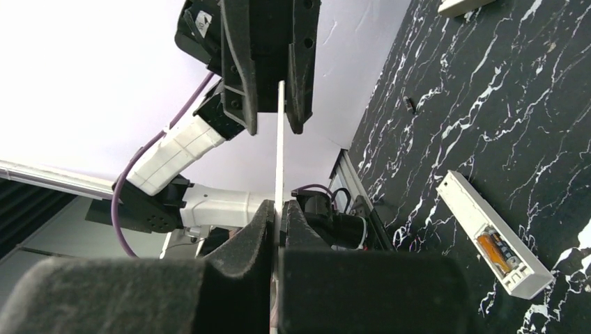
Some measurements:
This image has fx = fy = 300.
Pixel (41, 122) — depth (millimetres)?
746mm, roughly.
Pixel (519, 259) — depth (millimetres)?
243mm, roughly.
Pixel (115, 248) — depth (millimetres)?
2973mm, roughly.
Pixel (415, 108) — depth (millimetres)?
517mm, roughly.
